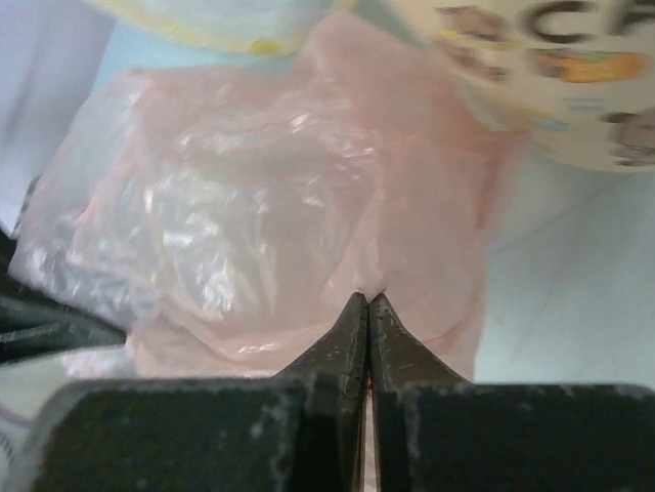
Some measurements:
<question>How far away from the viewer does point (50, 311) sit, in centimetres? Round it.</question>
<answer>About 28 centimetres.</answer>
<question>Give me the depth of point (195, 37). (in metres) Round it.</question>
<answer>About 0.46 metres.</answer>
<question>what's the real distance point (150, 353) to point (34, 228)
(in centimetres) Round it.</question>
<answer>About 12 centimetres.</answer>
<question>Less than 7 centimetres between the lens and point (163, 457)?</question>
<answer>Yes.</answer>
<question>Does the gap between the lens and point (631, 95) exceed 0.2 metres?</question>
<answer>No.</answer>
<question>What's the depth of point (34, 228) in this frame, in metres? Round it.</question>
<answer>About 0.30 metres.</answer>
